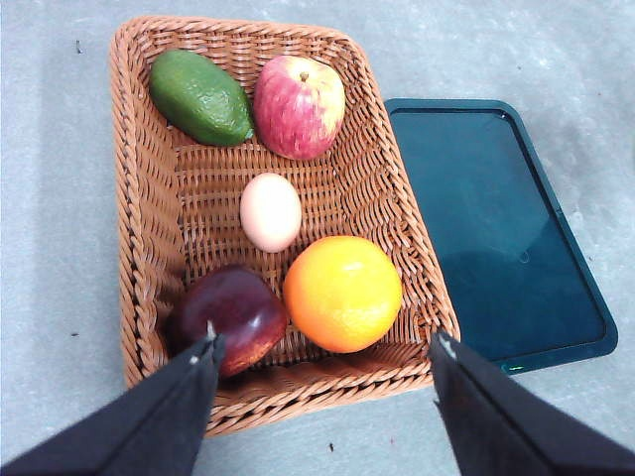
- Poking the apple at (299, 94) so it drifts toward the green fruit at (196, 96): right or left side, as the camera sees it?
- Right
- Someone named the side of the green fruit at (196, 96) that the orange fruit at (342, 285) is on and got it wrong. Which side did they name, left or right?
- Left
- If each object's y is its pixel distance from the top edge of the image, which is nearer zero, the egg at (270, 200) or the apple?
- The apple
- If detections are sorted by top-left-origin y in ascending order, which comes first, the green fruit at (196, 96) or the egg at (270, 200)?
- The green fruit
